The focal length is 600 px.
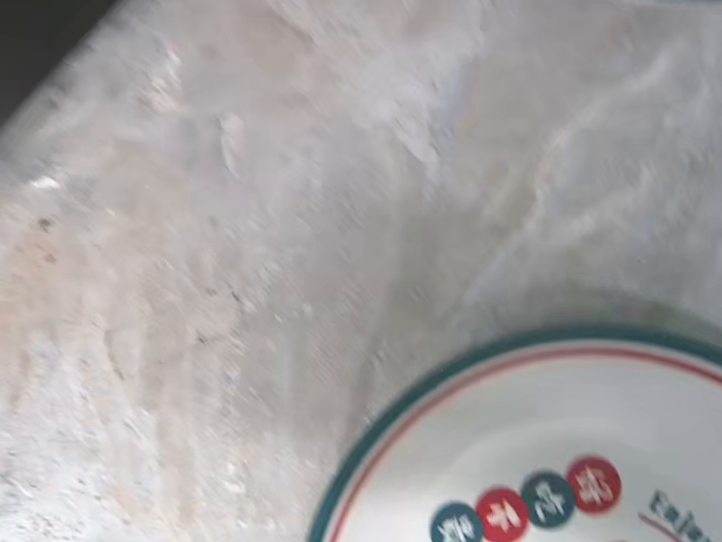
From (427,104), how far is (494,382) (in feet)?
0.345

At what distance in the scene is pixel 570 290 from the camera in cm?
24.0

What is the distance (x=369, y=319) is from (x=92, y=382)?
0.111 meters

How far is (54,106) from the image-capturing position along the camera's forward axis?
0.807ft

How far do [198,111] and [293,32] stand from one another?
50mm

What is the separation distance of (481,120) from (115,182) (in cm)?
14.9

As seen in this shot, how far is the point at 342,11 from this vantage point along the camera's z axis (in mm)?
260

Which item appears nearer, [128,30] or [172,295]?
[172,295]

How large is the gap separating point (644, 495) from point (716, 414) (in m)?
0.035

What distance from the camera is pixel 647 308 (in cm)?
24.0

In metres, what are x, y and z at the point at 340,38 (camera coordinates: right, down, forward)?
(-0.010, -0.089, 0.257)

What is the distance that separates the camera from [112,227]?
237 millimetres

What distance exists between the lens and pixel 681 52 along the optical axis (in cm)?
26.1

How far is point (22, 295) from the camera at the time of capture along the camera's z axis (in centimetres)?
23.0

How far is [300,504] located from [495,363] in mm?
85

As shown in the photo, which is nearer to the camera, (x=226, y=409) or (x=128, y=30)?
(x=226, y=409)

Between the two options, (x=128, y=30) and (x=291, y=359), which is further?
(x=128, y=30)

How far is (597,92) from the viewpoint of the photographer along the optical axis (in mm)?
256

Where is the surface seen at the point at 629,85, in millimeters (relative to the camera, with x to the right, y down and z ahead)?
(101, -66, 257)

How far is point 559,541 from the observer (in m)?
0.221

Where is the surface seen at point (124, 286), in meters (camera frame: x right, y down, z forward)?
(-0.095, 0.006, 0.232)
